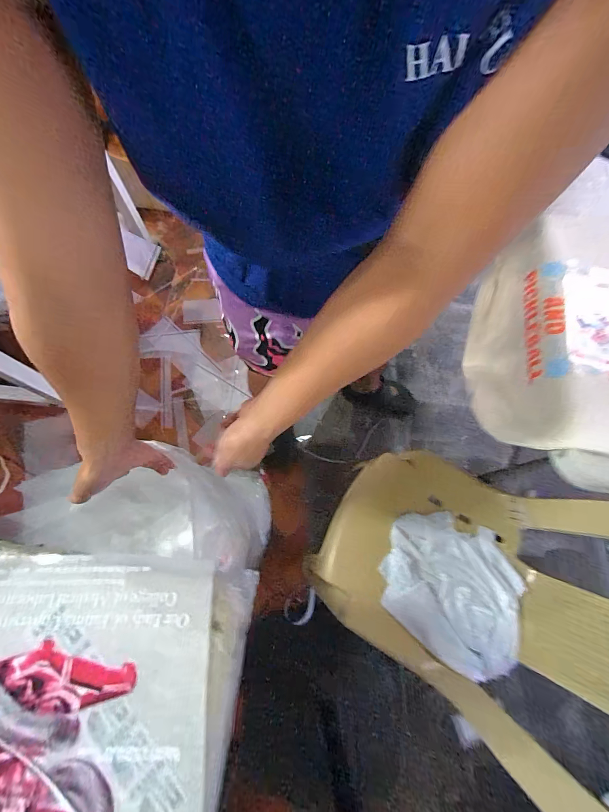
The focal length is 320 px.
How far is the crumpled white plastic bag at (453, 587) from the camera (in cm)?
61.6
